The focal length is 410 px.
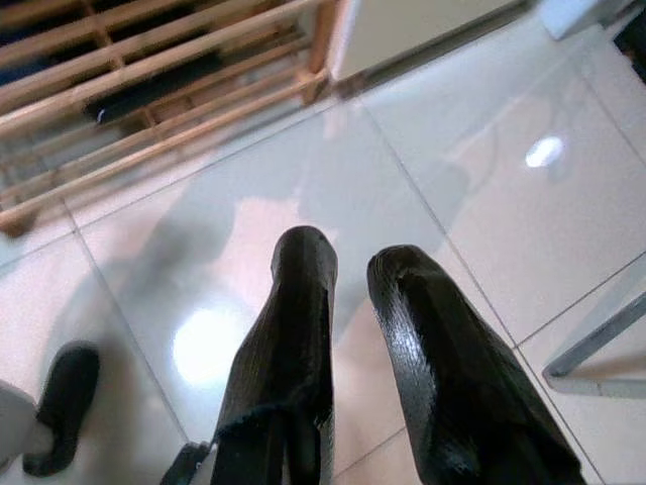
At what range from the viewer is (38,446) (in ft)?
1.889

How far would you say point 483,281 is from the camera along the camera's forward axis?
759 mm

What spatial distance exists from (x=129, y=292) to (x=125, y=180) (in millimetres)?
196

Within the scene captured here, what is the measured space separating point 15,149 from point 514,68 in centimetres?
96.3

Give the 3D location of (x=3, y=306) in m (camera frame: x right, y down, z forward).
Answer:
(-0.518, 0.111, 0.660)

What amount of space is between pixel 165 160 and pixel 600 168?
0.859 meters

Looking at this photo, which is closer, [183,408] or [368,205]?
[183,408]

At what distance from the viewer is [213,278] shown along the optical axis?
701mm

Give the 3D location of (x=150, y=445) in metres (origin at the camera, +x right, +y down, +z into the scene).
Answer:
(-0.271, 0.326, 0.640)

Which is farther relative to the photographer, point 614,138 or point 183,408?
point 614,138

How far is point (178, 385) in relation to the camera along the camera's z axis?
26.07 inches

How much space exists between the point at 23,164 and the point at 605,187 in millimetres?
1097

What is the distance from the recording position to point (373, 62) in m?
0.718

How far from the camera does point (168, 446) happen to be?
0.642 metres

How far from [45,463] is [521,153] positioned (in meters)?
0.969

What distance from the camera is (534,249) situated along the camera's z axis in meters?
0.783

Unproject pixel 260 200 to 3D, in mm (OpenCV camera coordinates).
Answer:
(-113, -67, 738)

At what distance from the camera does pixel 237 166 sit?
745 millimetres

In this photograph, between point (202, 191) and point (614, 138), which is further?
point (614, 138)

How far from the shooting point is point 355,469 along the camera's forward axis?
66.1cm

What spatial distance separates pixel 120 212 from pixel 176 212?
0.305 feet
